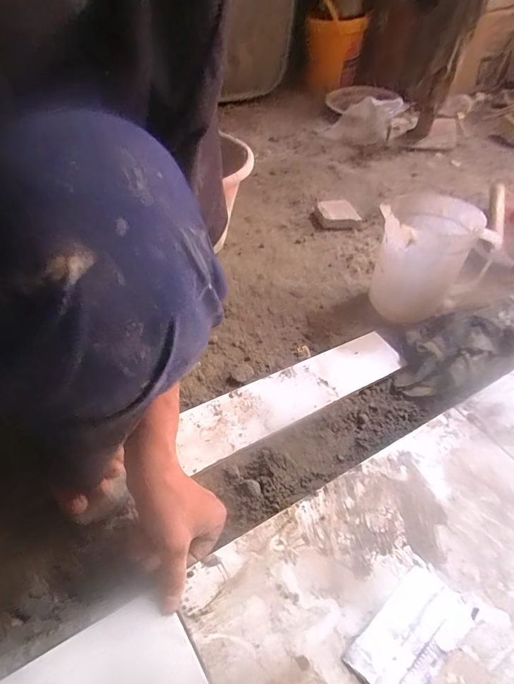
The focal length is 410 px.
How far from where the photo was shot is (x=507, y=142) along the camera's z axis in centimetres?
128.9

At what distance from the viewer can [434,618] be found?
34.2cm

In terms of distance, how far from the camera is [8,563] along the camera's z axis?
0.381 meters

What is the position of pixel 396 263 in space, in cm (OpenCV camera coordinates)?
(19.9, -11.0, 62.3)

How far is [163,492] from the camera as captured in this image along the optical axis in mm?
332

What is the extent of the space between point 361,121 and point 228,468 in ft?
3.569

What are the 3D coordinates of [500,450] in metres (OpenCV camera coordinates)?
(0.284, 0.131, 0.488)

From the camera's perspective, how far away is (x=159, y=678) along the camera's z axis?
29.4 centimetres

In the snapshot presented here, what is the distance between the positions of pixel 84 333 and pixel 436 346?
564 millimetres

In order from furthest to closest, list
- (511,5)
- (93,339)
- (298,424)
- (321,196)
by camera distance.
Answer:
(511,5)
(321,196)
(298,424)
(93,339)

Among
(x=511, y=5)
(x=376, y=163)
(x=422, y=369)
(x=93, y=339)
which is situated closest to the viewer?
(x=93, y=339)

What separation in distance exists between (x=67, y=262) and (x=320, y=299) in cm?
59.9

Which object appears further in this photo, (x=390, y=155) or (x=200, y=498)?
(x=390, y=155)

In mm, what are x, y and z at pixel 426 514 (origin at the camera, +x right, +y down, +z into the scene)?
(174, 181, 417)

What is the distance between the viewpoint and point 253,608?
0.336 meters

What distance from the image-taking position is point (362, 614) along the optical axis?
13.46 inches

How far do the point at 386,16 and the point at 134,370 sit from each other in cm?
161.1

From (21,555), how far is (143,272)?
39.8 centimetres

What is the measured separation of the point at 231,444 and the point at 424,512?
0.222 meters

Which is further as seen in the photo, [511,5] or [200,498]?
[511,5]

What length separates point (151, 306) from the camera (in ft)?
0.530

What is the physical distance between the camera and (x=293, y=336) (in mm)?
647

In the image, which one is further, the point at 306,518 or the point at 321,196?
the point at 321,196
